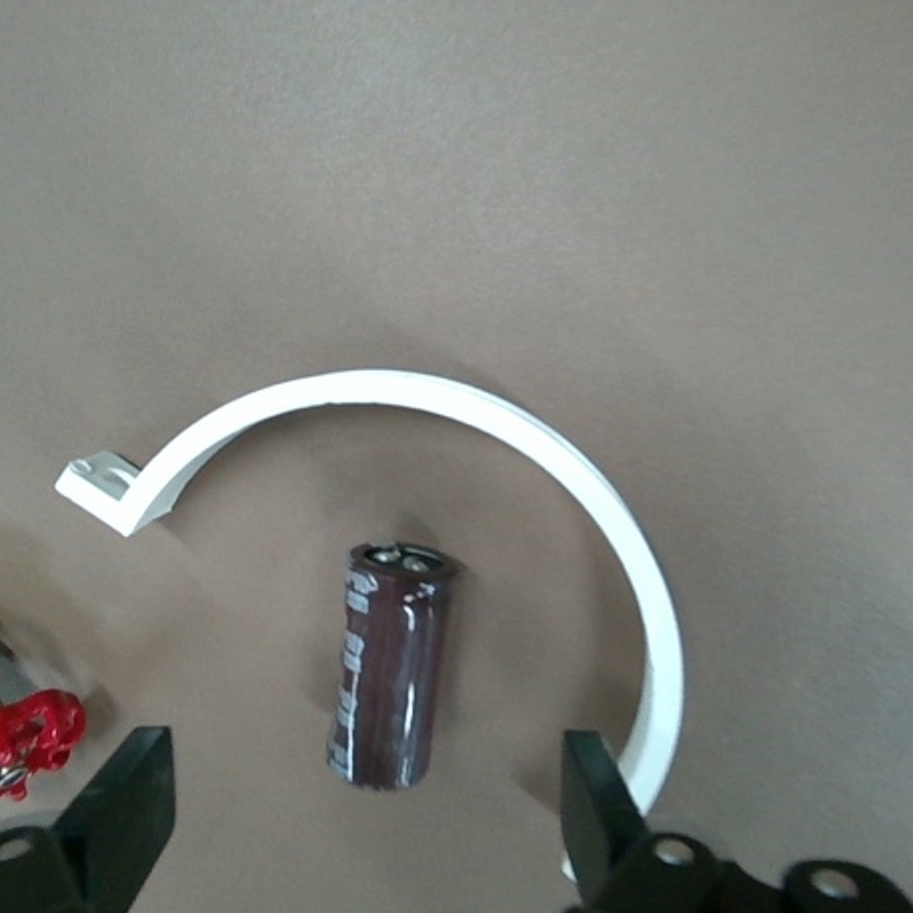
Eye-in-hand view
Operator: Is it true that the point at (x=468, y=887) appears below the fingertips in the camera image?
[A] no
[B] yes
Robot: [B] yes
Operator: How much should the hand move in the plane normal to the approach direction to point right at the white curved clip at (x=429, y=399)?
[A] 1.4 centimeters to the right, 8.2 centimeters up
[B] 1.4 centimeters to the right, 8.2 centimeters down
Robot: [A] 1.4 centimeters to the right, 8.2 centimeters up
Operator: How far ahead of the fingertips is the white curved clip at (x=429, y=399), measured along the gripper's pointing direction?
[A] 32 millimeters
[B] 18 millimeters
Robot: [A] 32 millimeters
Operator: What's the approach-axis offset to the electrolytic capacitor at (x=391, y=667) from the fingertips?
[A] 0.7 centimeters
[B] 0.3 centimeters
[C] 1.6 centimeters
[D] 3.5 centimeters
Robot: [D] 3.5 centimeters
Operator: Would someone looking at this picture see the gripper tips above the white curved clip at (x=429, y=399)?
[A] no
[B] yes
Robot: [A] no
